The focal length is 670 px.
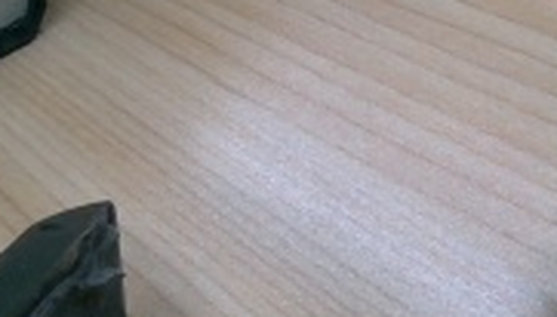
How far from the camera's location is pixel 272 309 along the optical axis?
0.349 ft

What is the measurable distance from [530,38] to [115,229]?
0.09m

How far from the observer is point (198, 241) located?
11.3 centimetres

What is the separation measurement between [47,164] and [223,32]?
4.4cm

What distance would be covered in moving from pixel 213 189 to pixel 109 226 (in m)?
0.03

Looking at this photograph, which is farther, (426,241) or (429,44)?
(429,44)

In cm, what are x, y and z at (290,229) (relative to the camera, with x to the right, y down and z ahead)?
(0.2, 1.2, 11.4)

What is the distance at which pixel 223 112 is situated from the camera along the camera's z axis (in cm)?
12.8

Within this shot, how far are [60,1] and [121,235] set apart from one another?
0.189 feet

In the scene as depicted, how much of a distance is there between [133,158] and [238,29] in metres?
0.04

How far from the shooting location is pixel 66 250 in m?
0.08

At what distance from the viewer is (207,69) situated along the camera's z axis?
0.438ft

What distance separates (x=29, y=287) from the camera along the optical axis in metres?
0.07

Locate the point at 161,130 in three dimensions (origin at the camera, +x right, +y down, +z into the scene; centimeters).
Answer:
(-2.1, -0.5, 12.5)

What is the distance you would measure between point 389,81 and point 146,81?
0.156 ft

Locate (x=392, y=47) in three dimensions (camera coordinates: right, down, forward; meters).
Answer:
(0.023, -0.022, 0.136)

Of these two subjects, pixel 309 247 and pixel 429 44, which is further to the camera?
pixel 429 44

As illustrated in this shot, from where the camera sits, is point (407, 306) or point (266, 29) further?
point (266, 29)

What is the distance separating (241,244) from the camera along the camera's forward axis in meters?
0.11

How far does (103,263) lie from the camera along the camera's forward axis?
8.7 cm

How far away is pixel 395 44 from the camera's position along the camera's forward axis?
0.14 meters
